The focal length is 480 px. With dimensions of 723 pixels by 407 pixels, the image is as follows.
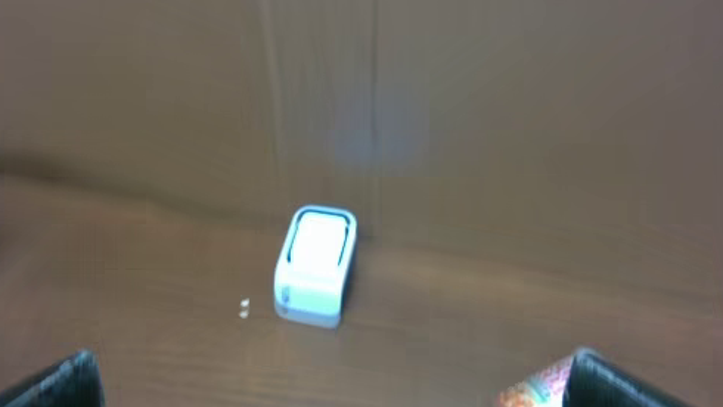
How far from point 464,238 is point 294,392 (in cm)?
31.8

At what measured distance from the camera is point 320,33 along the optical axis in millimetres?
576

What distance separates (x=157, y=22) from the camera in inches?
24.86

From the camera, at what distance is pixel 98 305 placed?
638mm

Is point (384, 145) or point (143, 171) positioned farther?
point (143, 171)

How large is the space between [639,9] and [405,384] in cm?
45.4

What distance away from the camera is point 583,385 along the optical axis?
0.091 m

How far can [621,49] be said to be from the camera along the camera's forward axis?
500 millimetres

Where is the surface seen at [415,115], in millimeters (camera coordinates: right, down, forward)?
(66, -110, 606)

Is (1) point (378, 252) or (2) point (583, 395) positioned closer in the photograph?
(2) point (583, 395)

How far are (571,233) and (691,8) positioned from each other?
28.6 cm

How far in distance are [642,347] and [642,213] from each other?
160mm

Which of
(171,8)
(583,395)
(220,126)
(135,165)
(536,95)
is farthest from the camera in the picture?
(135,165)

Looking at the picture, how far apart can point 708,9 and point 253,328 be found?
592 mm

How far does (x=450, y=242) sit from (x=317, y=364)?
26.5 cm

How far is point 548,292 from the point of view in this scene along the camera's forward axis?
66.1cm

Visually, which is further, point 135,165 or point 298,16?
point 135,165

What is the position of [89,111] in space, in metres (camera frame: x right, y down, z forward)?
(-0.452, -0.153, 0.764)

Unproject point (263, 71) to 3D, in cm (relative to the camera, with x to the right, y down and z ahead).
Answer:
(-13.1, -17.6, 63.0)

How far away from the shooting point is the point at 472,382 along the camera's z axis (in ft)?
1.799

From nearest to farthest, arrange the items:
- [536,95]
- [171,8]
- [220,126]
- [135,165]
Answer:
[536,95] < [171,8] < [220,126] < [135,165]

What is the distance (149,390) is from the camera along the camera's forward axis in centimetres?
53.5

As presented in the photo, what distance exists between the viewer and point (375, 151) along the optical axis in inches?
25.63
